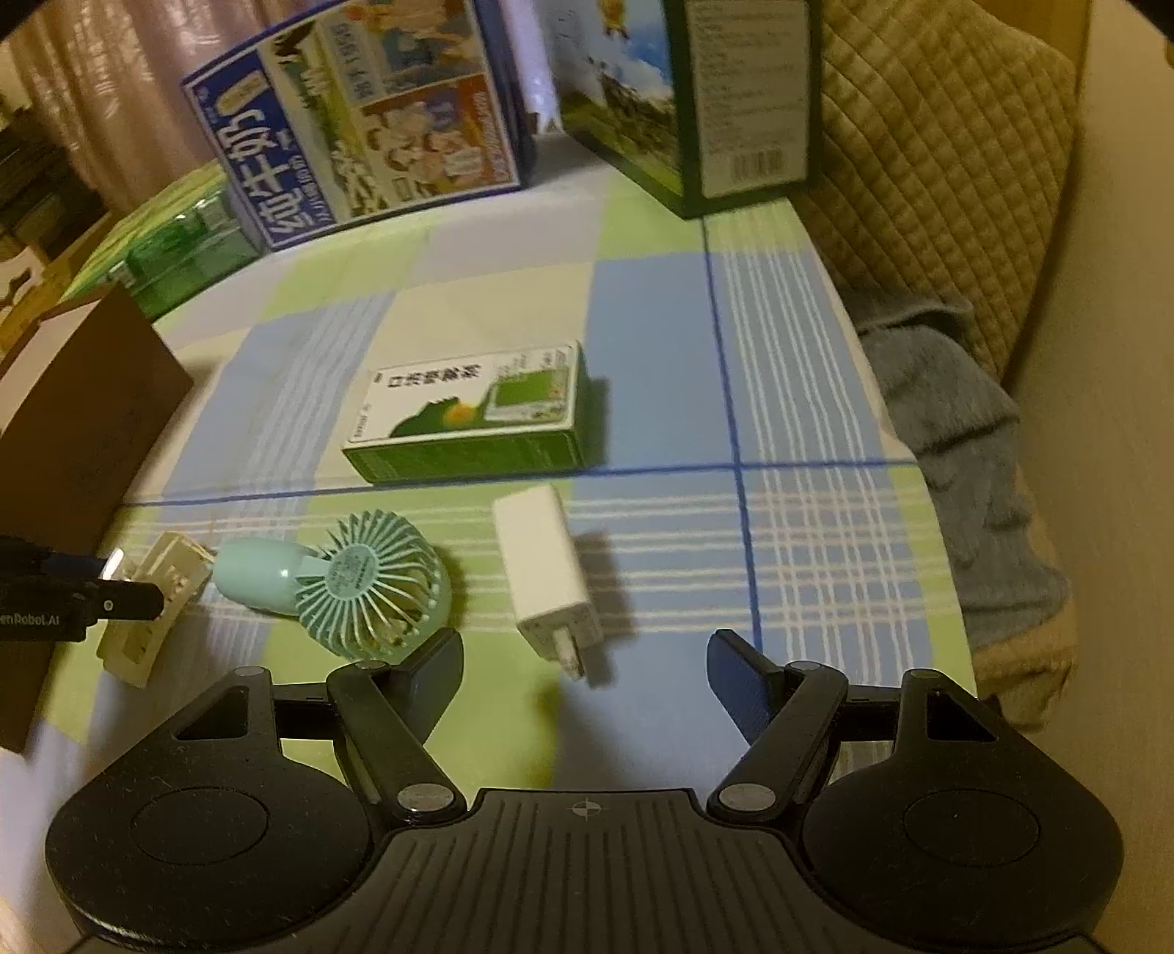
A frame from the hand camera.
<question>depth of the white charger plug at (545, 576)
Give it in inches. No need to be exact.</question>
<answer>7 inches</answer>
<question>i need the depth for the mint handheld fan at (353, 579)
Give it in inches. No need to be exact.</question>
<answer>8 inches</answer>
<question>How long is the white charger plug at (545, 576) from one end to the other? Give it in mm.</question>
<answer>73 millimeters</answer>
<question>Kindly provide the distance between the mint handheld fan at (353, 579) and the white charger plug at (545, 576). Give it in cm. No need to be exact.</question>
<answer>8 centimeters</answer>
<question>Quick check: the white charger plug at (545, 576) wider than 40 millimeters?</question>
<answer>no</answer>
